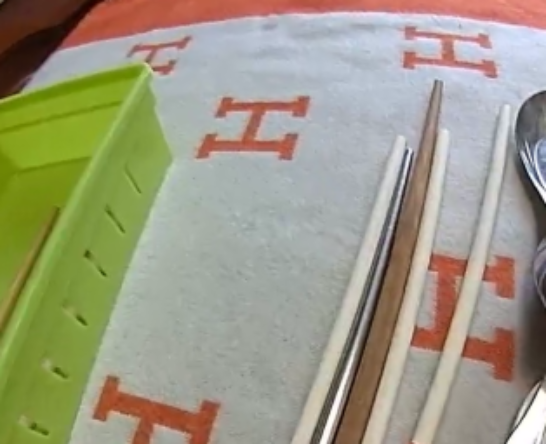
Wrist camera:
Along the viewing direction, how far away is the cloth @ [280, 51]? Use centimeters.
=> 27.3
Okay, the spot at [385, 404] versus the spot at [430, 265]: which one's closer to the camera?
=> spot at [385, 404]
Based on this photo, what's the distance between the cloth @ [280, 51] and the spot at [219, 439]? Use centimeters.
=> 21.0
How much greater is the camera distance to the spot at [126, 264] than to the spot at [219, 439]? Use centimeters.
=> 5.3
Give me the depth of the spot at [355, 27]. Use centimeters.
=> 27.4
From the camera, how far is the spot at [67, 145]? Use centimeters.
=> 24.7
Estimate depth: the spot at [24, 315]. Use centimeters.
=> 13.4
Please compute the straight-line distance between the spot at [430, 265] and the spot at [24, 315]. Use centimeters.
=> 13.0
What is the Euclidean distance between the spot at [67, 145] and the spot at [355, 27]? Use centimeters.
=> 16.8
